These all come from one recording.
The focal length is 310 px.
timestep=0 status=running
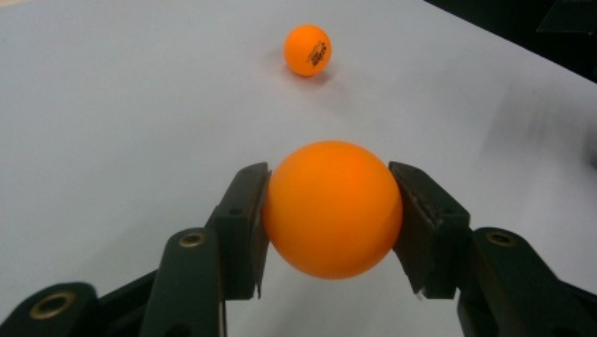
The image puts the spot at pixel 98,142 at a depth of 19 centimeters.
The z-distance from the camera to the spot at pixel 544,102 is 31 centimeters.
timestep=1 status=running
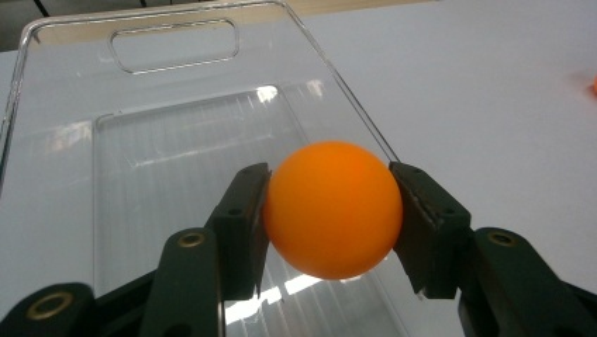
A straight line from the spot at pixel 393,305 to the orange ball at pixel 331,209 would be 14 centimeters long.
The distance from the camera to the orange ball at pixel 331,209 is 6 centimeters.
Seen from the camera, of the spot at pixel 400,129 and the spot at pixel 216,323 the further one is the spot at pixel 400,129.
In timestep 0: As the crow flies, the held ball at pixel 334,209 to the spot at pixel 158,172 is 16 centimeters.
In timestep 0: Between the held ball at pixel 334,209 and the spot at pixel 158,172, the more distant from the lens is the spot at pixel 158,172.
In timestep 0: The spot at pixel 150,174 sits 19 centimeters from the camera.
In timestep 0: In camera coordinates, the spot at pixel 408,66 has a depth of 30 centimeters.
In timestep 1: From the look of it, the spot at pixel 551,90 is 31 centimeters from the camera.
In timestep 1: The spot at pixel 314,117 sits 26 centimeters from the camera.
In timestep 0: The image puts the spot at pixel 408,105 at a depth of 27 centimeters.
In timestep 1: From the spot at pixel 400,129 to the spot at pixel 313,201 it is 22 centimeters.
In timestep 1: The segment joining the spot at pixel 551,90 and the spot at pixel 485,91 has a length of 8 centimeters.
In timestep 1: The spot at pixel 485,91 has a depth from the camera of 30 centimeters.
